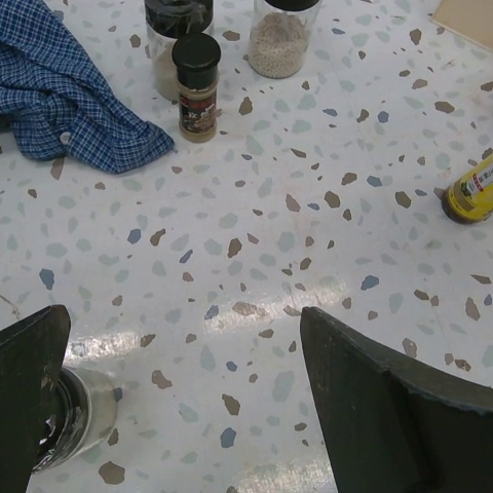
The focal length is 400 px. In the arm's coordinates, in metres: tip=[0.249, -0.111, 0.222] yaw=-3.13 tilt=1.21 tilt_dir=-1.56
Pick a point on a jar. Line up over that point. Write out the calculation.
Jar: pixel (282, 26)
Spot straight below the gripper: (197, 366)
Gap right in the picture: about 0.084 m
Gap up in the picture: about 0.308 m
Picture right, in the arm's axes = (cos(yaw), sin(yaw)) = (cos(-3.13), sin(-3.13)) = (-1.000, -0.012)
Picture up, in the arm's axes = (-sin(yaw), cos(yaw)) = (0.012, -1.000)
Move = gap right * picture right + gap up * picture up = 0.084 * (-1.000, -0.012) + 0.308 * (0.012, -1.000) = (-0.080, -0.309) m
Goal = tip + move = (0.249, -0.111) + (-0.080, -0.309) = (0.169, -0.420) m
Length of the move = sqrt((-0.080)^2 + (-0.309)^2) = 0.319 m
Lined up already (within 0.02 m)? 0.319 >= 0.02, so no
